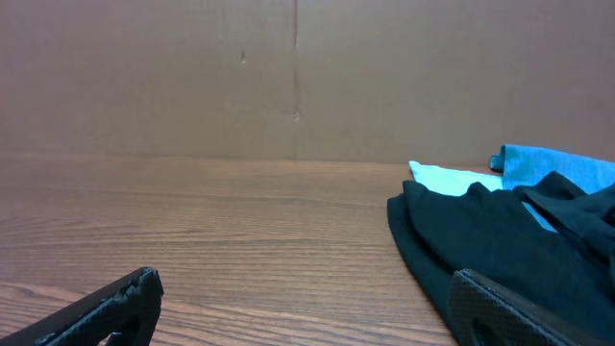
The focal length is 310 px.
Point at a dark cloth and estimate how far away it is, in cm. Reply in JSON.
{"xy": [475, 231], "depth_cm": 37.0}
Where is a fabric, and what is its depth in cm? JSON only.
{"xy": [447, 182], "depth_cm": 52.9}
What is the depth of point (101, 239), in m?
0.422
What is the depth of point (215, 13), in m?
0.562
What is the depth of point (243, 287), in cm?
33.9
